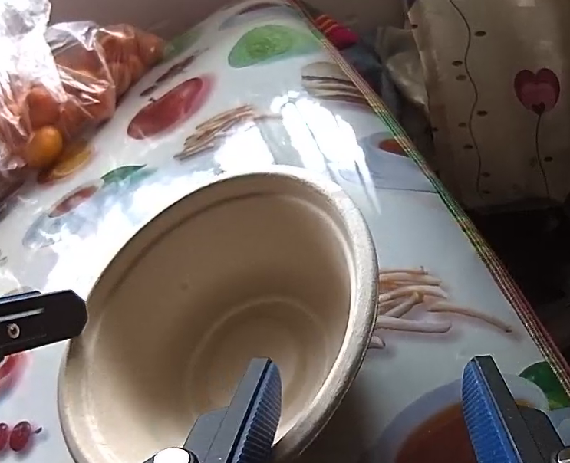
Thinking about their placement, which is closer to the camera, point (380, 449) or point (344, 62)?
point (380, 449)

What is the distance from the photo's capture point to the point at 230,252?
200 millimetres

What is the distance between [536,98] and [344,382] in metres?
0.35

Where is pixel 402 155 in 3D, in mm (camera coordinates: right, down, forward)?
(63, -42, 250)

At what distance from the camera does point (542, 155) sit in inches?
14.82

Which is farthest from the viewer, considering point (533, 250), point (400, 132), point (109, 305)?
point (533, 250)

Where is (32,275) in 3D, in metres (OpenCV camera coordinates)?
(-0.187, 0.030, 0.312)

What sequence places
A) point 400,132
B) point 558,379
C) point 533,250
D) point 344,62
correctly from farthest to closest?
point 533,250 > point 344,62 > point 400,132 > point 558,379

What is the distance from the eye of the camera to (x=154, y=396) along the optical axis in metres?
0.18

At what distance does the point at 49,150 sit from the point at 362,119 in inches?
12.51

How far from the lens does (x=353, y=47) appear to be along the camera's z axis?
56.6 cm

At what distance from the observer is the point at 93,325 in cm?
18.2

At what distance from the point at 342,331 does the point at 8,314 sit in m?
0.12

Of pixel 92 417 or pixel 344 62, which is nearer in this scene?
pixel 92 417

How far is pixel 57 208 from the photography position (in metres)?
0.37

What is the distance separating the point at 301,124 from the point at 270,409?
215mm

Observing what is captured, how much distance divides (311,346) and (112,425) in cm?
8.2

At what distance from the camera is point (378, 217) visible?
0.711ft

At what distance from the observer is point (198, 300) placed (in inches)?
8.04

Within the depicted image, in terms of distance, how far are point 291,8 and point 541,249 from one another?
16.59 inches

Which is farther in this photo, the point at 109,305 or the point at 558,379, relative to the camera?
the point at 109,305

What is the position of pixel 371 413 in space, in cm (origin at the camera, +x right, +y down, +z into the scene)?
(2.9, 6.4, 15.5)

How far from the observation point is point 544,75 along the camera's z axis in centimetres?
34.4
